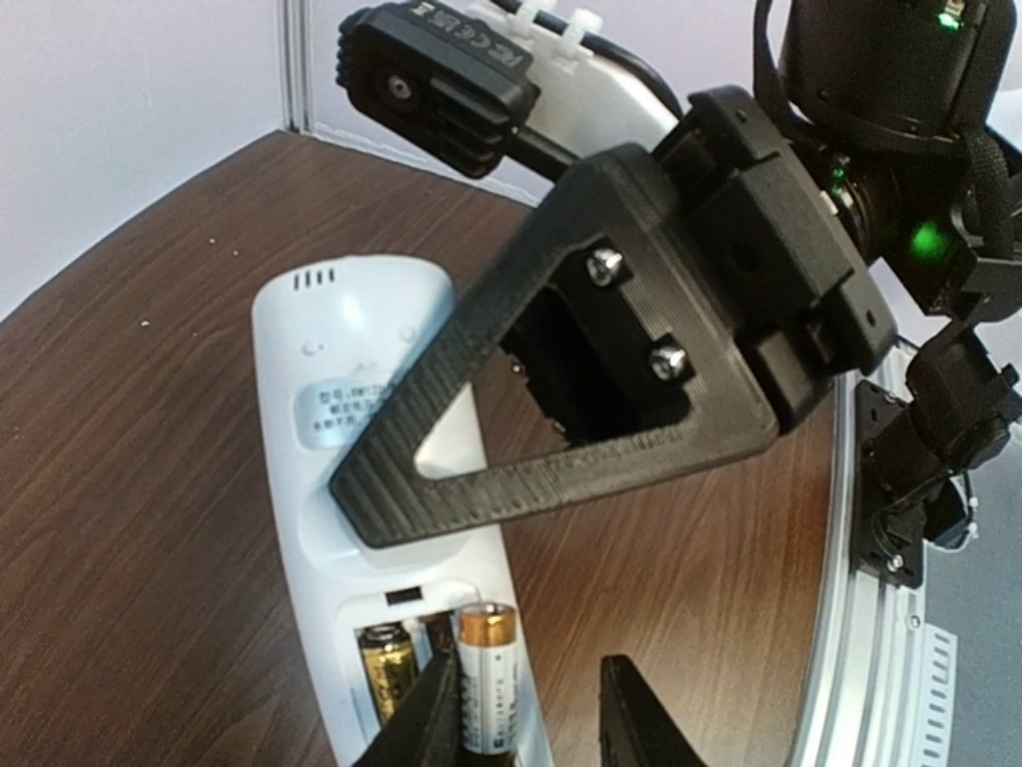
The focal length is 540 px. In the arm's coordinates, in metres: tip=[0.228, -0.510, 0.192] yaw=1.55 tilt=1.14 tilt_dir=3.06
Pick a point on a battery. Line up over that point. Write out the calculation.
Battery: at (388, 654)
Spot straight below the gripper: (530, 679)
Gap right in the image ≈ -0.027 m
Gap up in the image ≈ 0.001 m
Image right, in the arm's axes = (cos(yaw), sin(yaw)) = (cos(1.55), sin(1.55)) = (0.021, 1.000)
Image up, in the arm's axes = (-sin(yaw), cos(yaw)) = (-1.000, 0.021)
Move = gap right × image right + gap up × image up = -0.027 × (0.021, 1.000) + 0.001 × (-1.000, 0.021) = (-0.002, -0.027) m
Goal = tip + move = (0.228, -0.510) + (-0.002, -0.027) = (0.226, -0.537) m
Distance to move = √((-0.002)² + (-0.027)²) = 0.027 m
Lined up already (within 0.02 m)? 0.027 ≥ 0.02, so no
